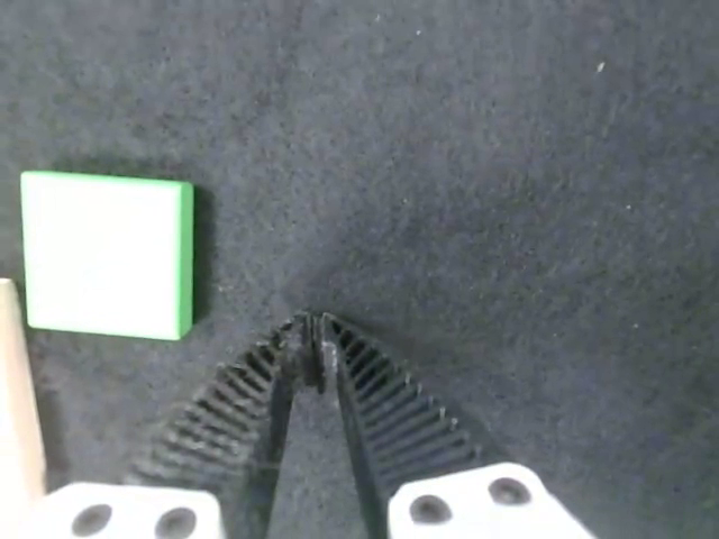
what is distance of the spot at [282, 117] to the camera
11.6 centimetres
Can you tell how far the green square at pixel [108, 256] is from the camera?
11.4 centimetres
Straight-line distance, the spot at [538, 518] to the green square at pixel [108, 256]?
9.8 centimetres
